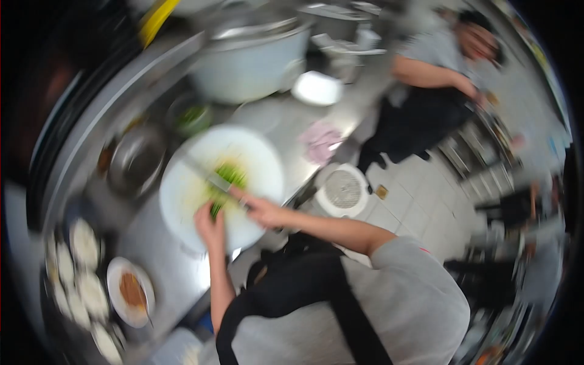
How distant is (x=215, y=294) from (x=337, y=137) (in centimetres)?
56.1

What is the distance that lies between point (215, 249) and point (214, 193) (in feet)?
0.486

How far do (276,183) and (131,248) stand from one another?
0.566 meters

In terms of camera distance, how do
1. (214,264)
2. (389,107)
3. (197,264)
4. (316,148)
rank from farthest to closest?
(389,107) > (316,148) > (197,264) > (214,264)

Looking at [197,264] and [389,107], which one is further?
[389,107]

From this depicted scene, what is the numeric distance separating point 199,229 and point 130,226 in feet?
1.118

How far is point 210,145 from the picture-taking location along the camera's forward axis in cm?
50.2

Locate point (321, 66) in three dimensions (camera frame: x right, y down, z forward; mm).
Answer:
(115, -491, 619)

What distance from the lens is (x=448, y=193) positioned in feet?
4.837

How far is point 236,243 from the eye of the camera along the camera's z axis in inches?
18.48

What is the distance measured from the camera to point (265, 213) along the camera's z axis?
413mm

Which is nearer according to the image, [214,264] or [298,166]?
[214,264]

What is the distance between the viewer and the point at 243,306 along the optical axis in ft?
0.745

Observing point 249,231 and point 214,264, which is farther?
point 249,231

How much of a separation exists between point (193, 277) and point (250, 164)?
1.166 feet

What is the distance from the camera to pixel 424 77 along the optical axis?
51.6 cm

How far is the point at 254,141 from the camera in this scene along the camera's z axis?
1.715ft

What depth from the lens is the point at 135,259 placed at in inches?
17.35

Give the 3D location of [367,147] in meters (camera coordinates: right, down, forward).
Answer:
(0.515, -0.290, 1.182)

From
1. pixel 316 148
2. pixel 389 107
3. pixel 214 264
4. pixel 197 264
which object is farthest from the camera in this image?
pixel 389 107

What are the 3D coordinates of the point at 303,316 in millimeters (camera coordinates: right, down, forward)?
(14, 147, 182)

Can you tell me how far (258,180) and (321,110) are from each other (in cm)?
34.0

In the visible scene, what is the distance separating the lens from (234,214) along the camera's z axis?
1.531 ft
